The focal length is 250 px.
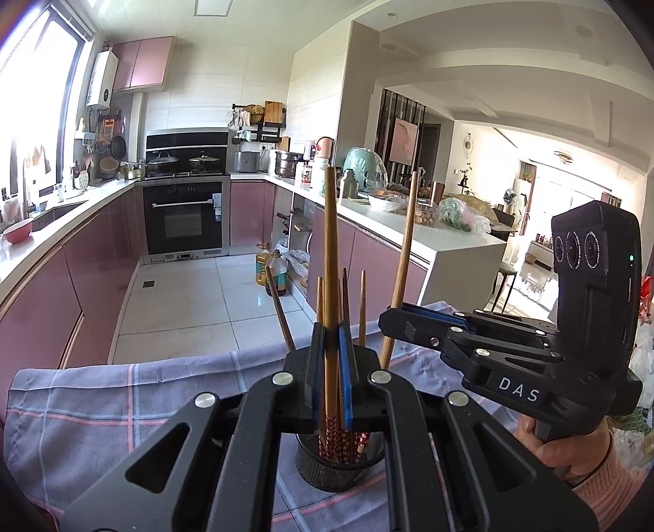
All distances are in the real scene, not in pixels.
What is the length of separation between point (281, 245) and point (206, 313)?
803mm

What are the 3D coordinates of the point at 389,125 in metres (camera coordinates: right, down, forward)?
(0.897, -2.073, 3.253)

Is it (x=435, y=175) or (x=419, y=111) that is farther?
(x=435, y=175)

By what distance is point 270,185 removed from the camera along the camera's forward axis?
214.5 centimetres

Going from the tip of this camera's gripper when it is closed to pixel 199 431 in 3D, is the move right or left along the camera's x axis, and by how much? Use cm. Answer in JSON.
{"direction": "left", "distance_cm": 3.7}

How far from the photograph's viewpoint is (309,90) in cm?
194.3

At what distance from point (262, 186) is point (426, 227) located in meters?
1.699

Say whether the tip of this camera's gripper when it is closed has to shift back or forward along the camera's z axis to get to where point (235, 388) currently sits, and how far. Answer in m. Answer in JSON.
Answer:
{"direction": "forward", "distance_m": 0.169}

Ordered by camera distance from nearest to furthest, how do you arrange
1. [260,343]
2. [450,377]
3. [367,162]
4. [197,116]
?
[450,377] → [260,343] → [367,162] → [197,116]

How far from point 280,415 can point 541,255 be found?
16.721ft

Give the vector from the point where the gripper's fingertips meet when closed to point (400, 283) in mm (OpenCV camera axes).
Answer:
(50, -22, 38)

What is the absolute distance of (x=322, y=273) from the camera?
4.707ft

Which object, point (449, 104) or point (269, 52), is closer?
point (269, 52)

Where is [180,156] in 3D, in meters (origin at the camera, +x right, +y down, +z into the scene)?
(-1.414, -1.033, 1.941)

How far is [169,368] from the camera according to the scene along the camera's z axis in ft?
0.949

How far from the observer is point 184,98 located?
6.133 feet

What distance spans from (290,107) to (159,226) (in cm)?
183.4

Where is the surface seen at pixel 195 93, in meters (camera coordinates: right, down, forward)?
(-1.389, -1.789, 1.902)

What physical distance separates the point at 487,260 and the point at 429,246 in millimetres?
401

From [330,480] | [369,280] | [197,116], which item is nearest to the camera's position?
[330,480]

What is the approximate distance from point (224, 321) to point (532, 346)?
5.349 feet

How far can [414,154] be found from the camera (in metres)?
3.631

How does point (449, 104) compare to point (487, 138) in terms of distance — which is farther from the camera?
point (487, 138)

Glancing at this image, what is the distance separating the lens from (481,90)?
7.398 ft

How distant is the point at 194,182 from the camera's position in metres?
1.890

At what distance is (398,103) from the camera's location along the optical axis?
316.9 cm

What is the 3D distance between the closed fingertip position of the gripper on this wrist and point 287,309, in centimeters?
164.6
